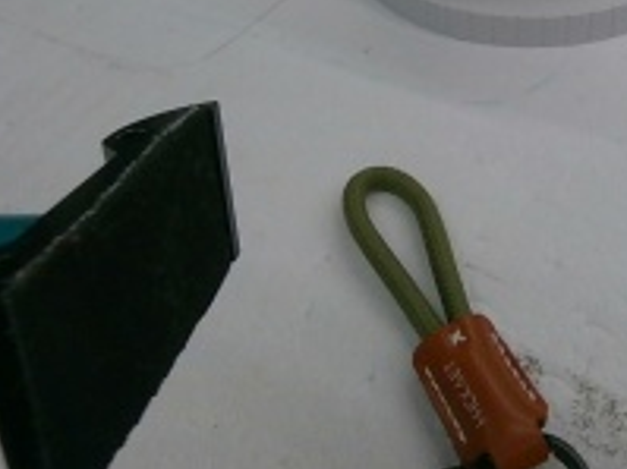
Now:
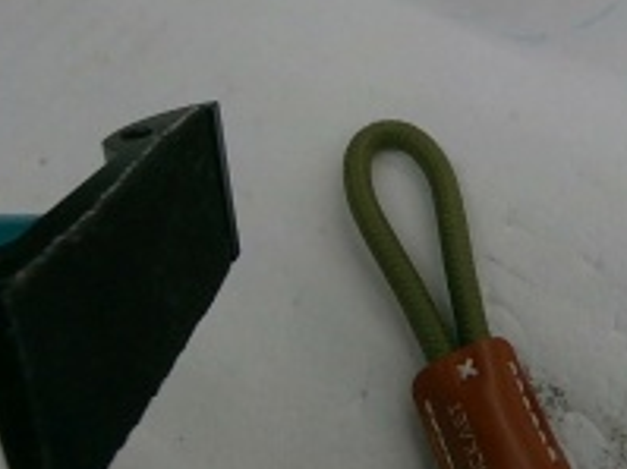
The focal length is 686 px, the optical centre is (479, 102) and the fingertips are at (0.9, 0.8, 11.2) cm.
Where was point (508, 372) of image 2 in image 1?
[490, 340]
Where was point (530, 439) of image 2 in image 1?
[513, 386]
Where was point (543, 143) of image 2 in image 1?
[504, 177]
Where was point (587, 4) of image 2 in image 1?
[530, 75]
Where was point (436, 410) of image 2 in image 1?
[434, 373]
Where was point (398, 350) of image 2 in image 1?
[398, 342]
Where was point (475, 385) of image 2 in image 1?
[464, 348]
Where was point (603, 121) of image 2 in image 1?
[551, 158]
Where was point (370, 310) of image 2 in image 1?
[372, 313]
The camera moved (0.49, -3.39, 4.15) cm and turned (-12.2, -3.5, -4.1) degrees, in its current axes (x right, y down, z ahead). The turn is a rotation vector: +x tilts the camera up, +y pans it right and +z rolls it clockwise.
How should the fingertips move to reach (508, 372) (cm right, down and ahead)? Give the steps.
Same point in image 1: (490, 340)
Lens distortion: small
Without the rotation = (490, 340) rotated by (12.2, 3.5, 4.1) degrees = (519, 187)
Parallax in y = 187 - 372 = -185 px
Pixels from centre = 187 - 102 = 85 px
Depth = (focal length * move down - pixels from centre * move ahead) / parallax = (686 * (-3.39) - 85 * 4.15) / (-185) = (-2325.54 - 352.75) / (-185) = -2678.29 / (-185) = 14.5 cm
Right of the camera = (x - centre x) * depth / focal length = (508 - 479) * 14.5 / 686 = 0.6 cm
Down from the camera = (y - centre y) * depth / focal length = (372 - 102) * 14.5 / 686 = 5.7 cm
From the fingertips = (right, down, depth) - fingertips = (0.6, 5.7, 14.5) - (0.9, 0.8, 11.2) = (-0.3, 4.9, 3.3) cm
Between the fingers? no
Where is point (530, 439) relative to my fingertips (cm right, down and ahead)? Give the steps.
Same point in image 1: (513, 386)
Lens distortion: small
Without the rotation = (513, 386) rotated by (12.2, 3.5, 4.1) degrees = (538, 230)
Parallax in y = 230 - 439 = -209 px
Pixels from centre = 230 - 102 = 128 px
Depth = (focal length * move down - pixels from centre * move ahead) / parallax = (686 * (-3.39) - 128 * 4.15) / (-209) = (-2325.54 - 531.2) / (-209) = -2856.74 / (-209) = 13.7 cm
Right of the camera = (x - centre x) * depth / focal length = (530 - 479) * 13.7 / 686 = 1.0 cm
Down from the camera = (y - centre y) * depth / focal length = (439 - 102) * 13.7 / 686 = 6.7 cm
From the fingertips = (right, down, depth) - fingertips = (1.0, 6.7, 13.7) - (0.9, 0.8, 11.2) = (0.1, 5.9, 2.5) cm
Between the fingers? no
